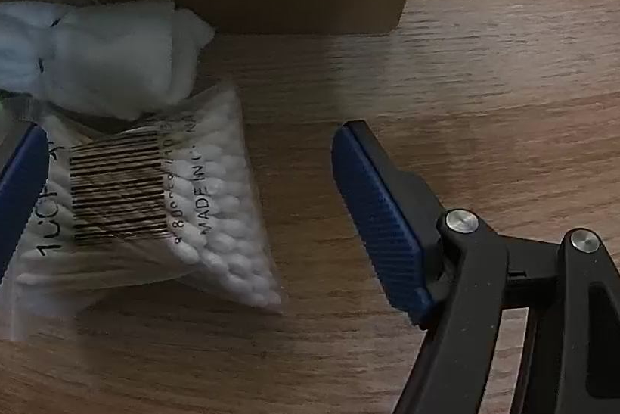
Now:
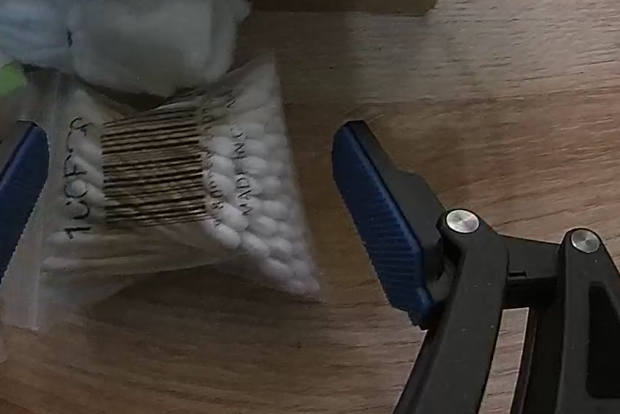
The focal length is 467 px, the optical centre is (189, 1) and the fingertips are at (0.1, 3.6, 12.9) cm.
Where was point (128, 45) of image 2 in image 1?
[95, 71]
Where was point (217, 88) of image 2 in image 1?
[177, 113]
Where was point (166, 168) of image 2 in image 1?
[131, 189]
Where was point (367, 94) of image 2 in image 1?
[328, 113]
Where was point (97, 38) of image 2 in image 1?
[67, 65]
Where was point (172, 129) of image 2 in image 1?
[137, 152]
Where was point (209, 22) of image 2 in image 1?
[170, 49]
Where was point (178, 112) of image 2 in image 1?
[141, 136]
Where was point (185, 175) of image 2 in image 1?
[149, 196]
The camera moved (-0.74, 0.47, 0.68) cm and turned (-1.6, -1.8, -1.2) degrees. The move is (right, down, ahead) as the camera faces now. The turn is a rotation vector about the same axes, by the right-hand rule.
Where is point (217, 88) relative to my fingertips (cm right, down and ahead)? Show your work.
Match in image 1: (177, 113)
Lens distortion: small
Without the rotation = (177, 113) rotated by (1.6, 1.8, 1.2) degrees = (190, 99)
Shift in x = 190 - 217 = -27 px
Pixels from centre = 190 - 189 = 1 px
Depth = (focal length × move right - pixels from centre × move ahead) / shift = (467 × (-0.74) - 1 × 0.68) / (-27) = (-345.58 - 0.68) / (-27) = -346.26 / (-27) = 12.8 cm
Right of the camera = (x - centre x) × depth / focal length = (217 - 189) × 12.8 / 467 = 0.8 cm
Down from the camera = (y - centre y) × depth / focal length = (88 - 1) × 12.8 / 467 = 2.4 cm
Offset = (right, down, depth) - fingertips = (0.8, 2.4, 12.8) - (0.1, 3.6, 12.9) = (0.7, -1.2, -0.1) cm
Would the fingertips close on that exact spot? maybe
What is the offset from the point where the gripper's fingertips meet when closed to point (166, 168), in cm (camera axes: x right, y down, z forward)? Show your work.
Match in image 1: (131, 189)
Lens distortion: too large to triangulate
Depth by eye ≈ 11.4 cm
Right of the camera ≈ -0.6 cm
Down from the camera ≈ 4.3 cm
Offset = (right, down, depth) - fingertips = (-0.6, 4.3, 11.4) - (0.1, 3.6, 12.9) = (-0.7, 0.7, -1.5) cm
Would the fingertips close on that exact spot? yes
